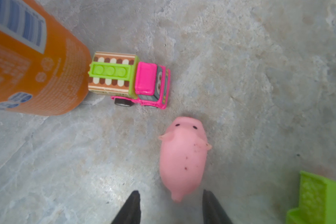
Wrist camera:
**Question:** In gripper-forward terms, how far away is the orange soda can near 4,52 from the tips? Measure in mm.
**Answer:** 12 mm.

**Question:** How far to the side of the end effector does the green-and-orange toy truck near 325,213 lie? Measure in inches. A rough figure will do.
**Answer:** Approximately 3 in right.

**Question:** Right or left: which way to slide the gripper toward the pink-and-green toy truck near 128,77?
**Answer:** Hmm, left.

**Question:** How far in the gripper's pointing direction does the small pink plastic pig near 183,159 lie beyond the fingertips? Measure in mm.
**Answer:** Around 11 mm to go.

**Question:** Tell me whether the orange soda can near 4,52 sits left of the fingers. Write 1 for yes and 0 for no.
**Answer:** 1

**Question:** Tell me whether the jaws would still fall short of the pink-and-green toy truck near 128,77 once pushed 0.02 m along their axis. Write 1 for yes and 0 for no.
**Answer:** 1

